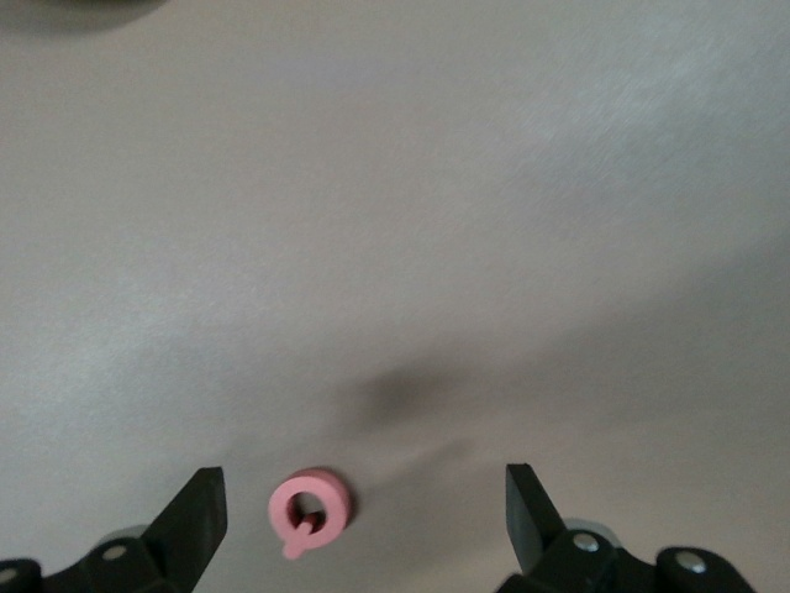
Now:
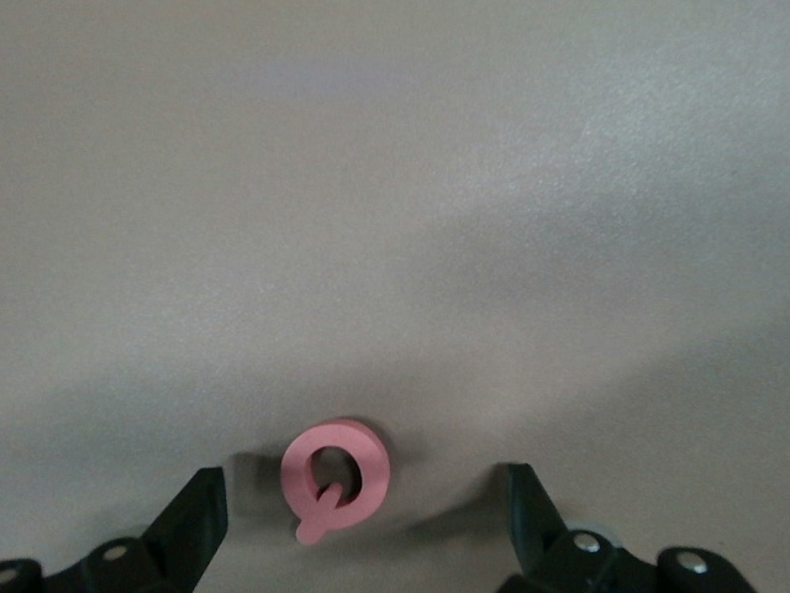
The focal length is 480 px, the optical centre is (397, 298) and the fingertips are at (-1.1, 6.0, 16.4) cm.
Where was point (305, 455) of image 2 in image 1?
[285, 498]
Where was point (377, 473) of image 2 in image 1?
[338, 510]
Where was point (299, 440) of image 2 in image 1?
[281, 487]
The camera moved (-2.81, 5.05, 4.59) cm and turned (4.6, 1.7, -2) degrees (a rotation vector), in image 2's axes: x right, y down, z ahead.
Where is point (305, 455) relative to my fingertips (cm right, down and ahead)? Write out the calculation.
In image 1: (285, 498)
Lens distortion: small
Without the rotation = (285, 498) rotated by (-4.6, -1.7, 2) degrees = (257, 542)
Parallax in y = 542 - 455 = 87 px
Pixels from centre = 542 - 298 = 244 px
Depth = (focal length * move down - pixels from centre * move ahead) / parallax = (480 * 5.05 - 244 * 4.59) / 87 = (2424 - 1119.96) / 87 = 1304.04 / 87 = 15.0 cm
Right of the camera = (x - centre x) * depth / focal length = (305 - 397) * 15.0 / 480 = -2.9 cm
Down from the camera = (y - centre y) * depth / focal length = (455 - 298) * 15.0 / 480 = 4.9 cm
From the fingertips = (right, down, depth) - fingertips = (-2.9, 4.9, 15.0) - (-1.1, 6.0, 16.4) = (-1.8, -1.1, -1.4) cm
Is that point where the fingertips would close? maybe
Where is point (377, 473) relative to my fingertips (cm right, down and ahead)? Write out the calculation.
In image 1: (338, 510)
Lens distortion: small
Without the rotation = (338, 510) rotated by (-4.6, -1.7, 2) degrees = (312, 556)
Parallax in y = 556 - 473 = 83 px
Pixels from centre = 556 - 298 = 258 px
Depth = (focal length * move down - pixels from centre * move ahead) / parallax = (480 * 5.05 - 258 * 4.59) / 83 = (2424 - 1184.22) / 83 = 1239.78 / 83 = 14.9 cm
Right of the camera = (x - centre x) * depth / focal length = (377 - 397) * 14.9 / 480 = -0.6 cm
Down from the camera = (y - centre y) * depth / focal length = (473 - 298) * 14.9 / 480 = 5.4 cm
From the fingertips = (right, down, depth) - fingertips = (-0.6, 5.4, 14.9) - (-1.1, 6.0, 16.4) = (0.5, -0.6, -1.5) cm
Is that point where the fingertips would close? yes
